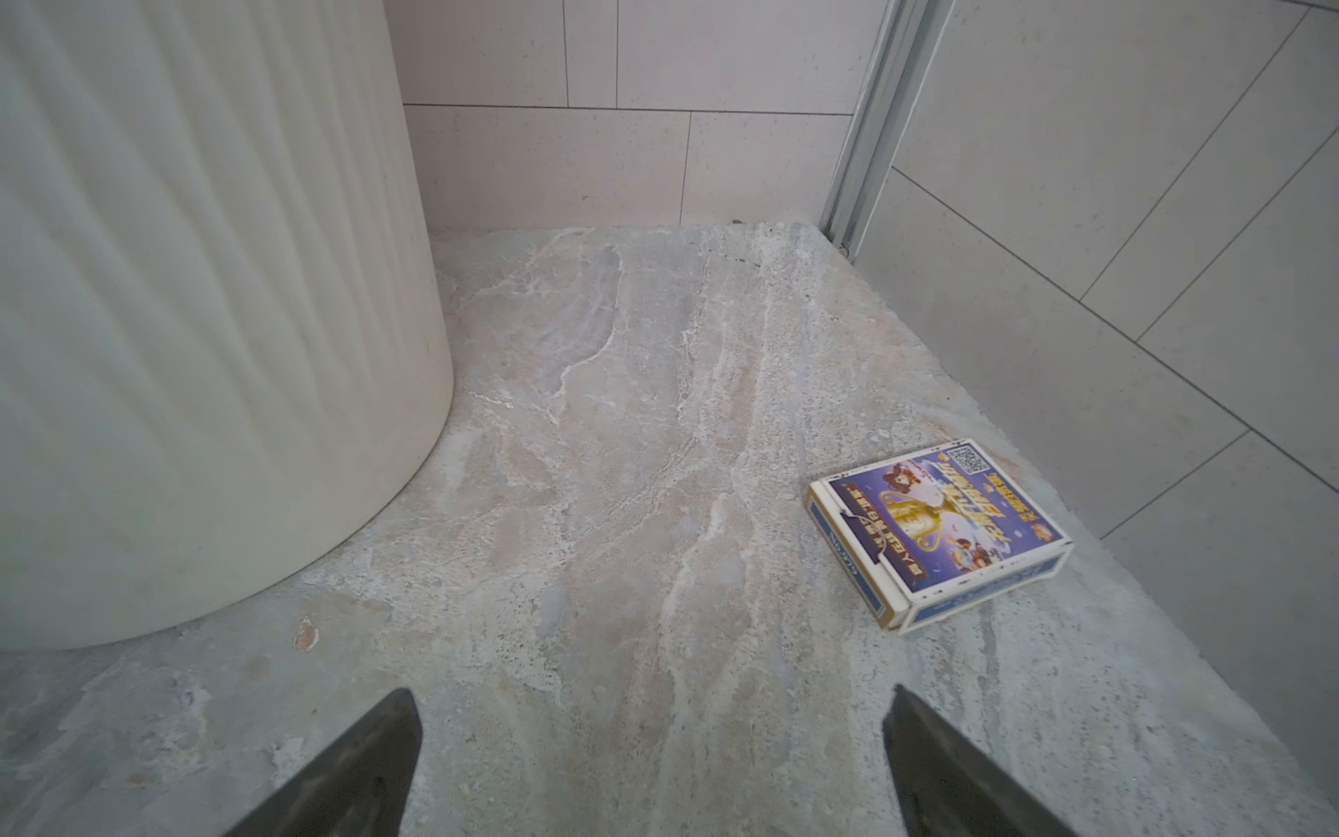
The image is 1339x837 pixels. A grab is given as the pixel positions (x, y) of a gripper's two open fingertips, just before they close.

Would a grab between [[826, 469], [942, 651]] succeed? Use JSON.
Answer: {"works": true}

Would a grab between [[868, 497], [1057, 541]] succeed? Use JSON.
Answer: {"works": false, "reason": "finger_hits_object"}

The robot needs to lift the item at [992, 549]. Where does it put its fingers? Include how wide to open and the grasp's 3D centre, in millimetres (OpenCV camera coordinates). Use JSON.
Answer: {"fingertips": [[870, 457], [1007, 622]], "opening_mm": 85, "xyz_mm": [128, 36, 213]}

